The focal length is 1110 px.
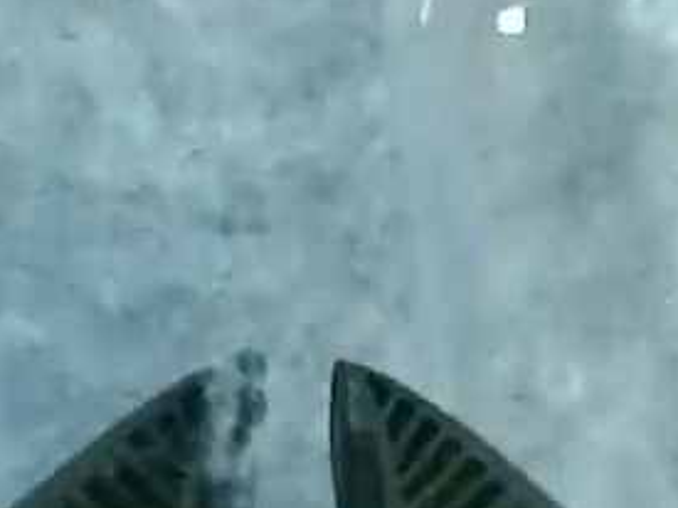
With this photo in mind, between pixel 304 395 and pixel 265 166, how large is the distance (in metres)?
0.028

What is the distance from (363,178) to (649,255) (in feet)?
0.122

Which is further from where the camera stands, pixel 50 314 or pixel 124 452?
pixel 50 314

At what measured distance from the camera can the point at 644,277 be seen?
0.138 m

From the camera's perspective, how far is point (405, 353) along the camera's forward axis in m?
0.135

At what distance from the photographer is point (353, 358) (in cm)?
13.5

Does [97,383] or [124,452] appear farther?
[97,383]

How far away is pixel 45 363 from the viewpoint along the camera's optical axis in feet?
0.430

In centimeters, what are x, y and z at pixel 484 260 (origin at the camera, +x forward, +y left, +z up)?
(13.6, -1.8, -0.1)

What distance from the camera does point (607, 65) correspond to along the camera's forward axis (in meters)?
0.139

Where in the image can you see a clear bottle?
(600,87)

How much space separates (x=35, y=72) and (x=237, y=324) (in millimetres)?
38

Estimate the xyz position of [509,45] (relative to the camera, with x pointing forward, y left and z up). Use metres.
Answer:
(0.138, -0.021, 0.026)

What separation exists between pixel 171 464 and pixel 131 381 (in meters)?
0.025

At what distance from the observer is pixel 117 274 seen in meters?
0.132

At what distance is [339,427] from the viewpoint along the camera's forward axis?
12.0 centimetres

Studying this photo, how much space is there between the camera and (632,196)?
138mm
